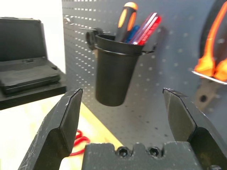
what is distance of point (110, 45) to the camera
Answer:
Around 21.2 centimeters.
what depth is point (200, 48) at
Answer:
17.7 centimeters.
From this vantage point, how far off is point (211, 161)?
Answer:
About 7.0 centimeters.
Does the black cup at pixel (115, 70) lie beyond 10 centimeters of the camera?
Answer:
Yes
